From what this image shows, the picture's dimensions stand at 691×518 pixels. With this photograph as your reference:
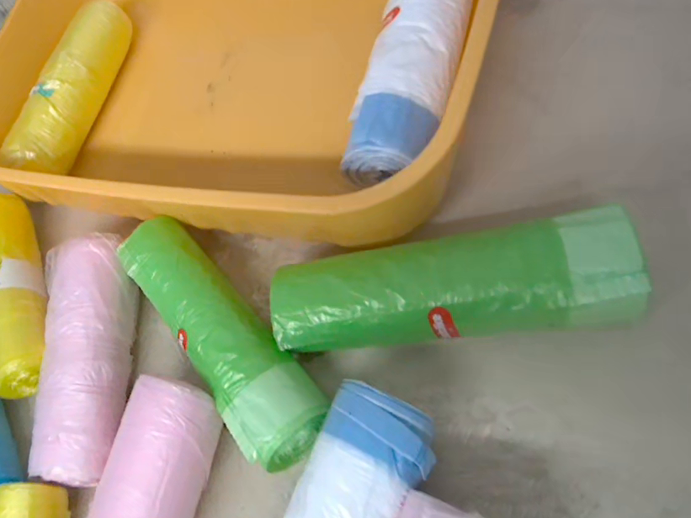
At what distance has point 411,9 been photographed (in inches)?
13.09

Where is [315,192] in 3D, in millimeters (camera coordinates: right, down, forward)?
(-21, -37, 349)

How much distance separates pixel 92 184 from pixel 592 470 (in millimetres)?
265

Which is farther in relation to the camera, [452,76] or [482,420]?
[452,76]

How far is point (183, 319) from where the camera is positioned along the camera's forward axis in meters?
0.29

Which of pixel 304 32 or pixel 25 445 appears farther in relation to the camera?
pixel 304 32

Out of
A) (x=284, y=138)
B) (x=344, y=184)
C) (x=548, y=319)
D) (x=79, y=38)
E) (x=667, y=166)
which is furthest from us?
(x=79, y=38)

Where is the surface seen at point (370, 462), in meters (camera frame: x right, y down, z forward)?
(0.007, 0.076, 0.240)

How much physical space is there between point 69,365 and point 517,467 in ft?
0.73

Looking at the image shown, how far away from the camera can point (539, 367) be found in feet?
0.94

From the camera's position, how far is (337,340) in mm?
283

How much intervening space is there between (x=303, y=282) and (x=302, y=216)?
33mm

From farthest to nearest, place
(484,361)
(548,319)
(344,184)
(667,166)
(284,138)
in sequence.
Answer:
(284,138) > (344,184) > (667,166) > (484,361) > (548,319)

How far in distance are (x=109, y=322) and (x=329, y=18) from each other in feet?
0.81

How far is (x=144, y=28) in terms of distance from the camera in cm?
45.2

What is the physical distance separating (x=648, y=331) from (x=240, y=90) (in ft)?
0.87

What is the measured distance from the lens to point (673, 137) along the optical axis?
1.059ft

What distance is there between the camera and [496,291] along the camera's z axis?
0.27 m

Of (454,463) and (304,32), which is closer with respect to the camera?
(454,463)

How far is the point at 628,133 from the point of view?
1.074 ft

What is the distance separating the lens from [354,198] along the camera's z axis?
258 mm

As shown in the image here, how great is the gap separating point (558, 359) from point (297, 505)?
0.426 ft

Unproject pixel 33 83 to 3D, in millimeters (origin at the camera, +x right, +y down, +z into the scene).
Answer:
(-250, -135, 412)
